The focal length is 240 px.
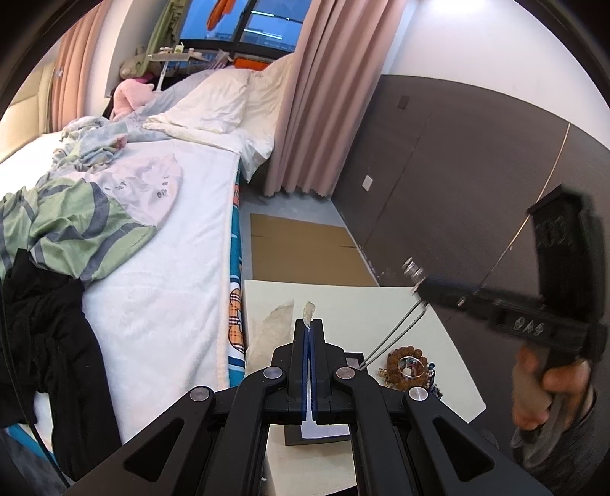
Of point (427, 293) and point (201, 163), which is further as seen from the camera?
point (201, 163)

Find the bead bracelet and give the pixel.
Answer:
[408,368]

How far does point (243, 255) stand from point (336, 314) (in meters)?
0.82

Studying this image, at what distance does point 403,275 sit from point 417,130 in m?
0.80

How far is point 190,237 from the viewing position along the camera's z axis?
44.9cm

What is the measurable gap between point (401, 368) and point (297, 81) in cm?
153.3

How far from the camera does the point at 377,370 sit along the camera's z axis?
353 millimetres

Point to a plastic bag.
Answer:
[308, 311]

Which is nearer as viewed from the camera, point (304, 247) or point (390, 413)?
point (390, 413)

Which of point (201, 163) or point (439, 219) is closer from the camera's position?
point (201, 163)

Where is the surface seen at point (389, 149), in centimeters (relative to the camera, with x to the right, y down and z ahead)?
(51.1, -71.7, 126.6)

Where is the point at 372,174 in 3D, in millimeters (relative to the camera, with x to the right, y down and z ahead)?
(436, -594, 1426)

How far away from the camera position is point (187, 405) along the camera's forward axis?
2.24 inches

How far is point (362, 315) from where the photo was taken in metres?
0.44

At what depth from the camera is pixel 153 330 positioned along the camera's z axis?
0.28 meters

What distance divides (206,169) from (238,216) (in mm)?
307

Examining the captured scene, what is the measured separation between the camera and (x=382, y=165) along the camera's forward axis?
132.6cm

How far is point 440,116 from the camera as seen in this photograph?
863mm

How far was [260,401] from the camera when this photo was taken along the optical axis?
6.2 centimetres
